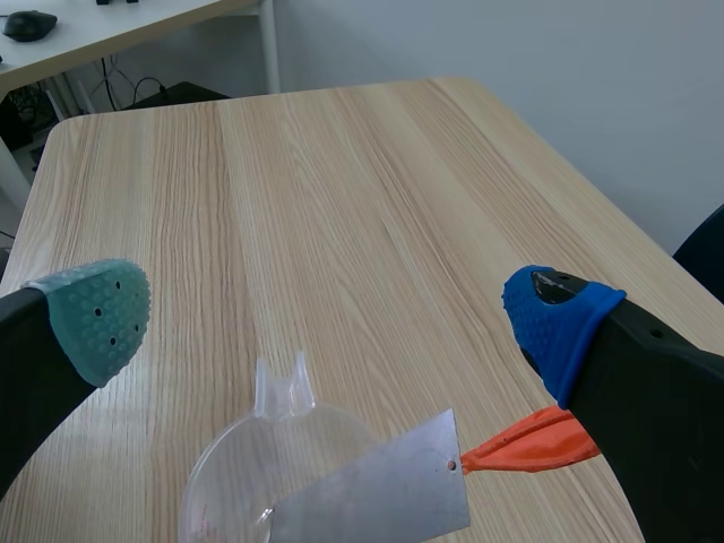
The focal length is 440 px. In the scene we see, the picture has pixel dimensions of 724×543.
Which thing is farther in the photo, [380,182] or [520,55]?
[520,55]

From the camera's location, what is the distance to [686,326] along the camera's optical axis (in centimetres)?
37.4

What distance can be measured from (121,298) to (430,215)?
0.388 metres

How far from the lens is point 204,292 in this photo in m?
0.378

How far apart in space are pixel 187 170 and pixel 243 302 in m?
0.210

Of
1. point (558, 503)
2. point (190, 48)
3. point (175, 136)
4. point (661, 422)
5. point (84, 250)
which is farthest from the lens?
point (190, 48)

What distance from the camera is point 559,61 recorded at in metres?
0.772

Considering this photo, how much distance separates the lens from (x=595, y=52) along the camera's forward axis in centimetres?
73.0

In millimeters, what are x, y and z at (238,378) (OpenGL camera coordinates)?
(-96, -80, -325)

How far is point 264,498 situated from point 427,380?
13.8 cm

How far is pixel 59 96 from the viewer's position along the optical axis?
956 mm

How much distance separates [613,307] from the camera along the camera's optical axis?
0.082 meters

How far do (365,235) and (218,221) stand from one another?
147mm

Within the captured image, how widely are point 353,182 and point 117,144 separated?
11.39 inches

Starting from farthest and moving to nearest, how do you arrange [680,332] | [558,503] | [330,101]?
1. [330,101]
2. [680,332]
3. [558,503]

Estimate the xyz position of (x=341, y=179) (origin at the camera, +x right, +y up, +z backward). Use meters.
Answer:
(-0.032, 0.101, -0.498)

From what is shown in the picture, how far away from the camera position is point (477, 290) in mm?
394

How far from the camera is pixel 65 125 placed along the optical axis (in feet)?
1.787

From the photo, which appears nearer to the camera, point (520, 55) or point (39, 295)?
point (39, 295)

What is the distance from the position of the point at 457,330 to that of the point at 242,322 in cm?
17.4

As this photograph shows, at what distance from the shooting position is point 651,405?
7.2 cm

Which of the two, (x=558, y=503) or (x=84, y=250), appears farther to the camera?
(x=84, y=250)

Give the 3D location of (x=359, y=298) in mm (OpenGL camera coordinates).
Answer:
(-9, -25, -381)
